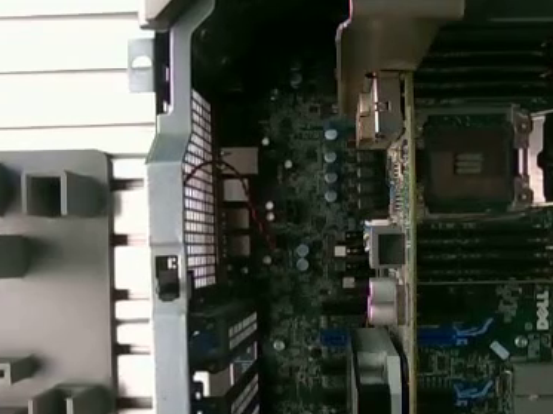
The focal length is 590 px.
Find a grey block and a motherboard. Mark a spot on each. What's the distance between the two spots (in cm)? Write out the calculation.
Grey block: at (63, 413), depth: about 39.9 cm
Motherboard: at (534, 202), depth: about 38.5 cm
Offset in the image plane: about 35.0 cm
Depth offset = 39.9 - 38.5 = 1.4 cm
Total distance = sqrt(offset in the image plane^2 + depth offset^2) = sqrt(35.0^2 + 1.4^2) = 35.0 cm
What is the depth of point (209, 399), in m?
0.295
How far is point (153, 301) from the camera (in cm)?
25.2
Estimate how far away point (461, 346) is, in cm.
39.9
